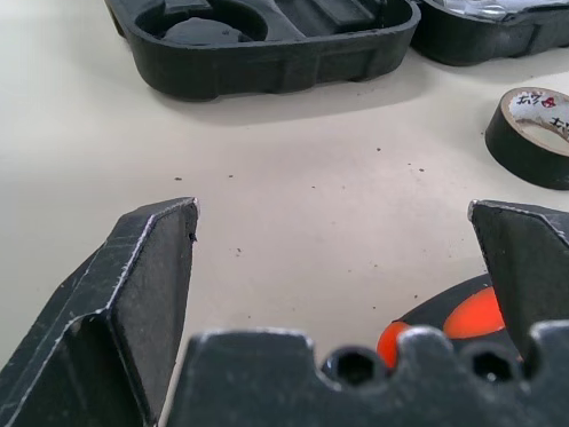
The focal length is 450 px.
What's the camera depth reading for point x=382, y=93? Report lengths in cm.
21.7 cm
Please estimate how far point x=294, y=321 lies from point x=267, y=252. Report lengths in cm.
2.6 cm
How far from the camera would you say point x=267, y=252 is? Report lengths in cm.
14.7 cm
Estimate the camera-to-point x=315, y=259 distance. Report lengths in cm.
14.7 cm
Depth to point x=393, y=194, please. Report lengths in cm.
17.2 cm
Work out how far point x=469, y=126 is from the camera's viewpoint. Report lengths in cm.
20.7 cm
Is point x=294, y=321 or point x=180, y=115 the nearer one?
point x=294, y=321
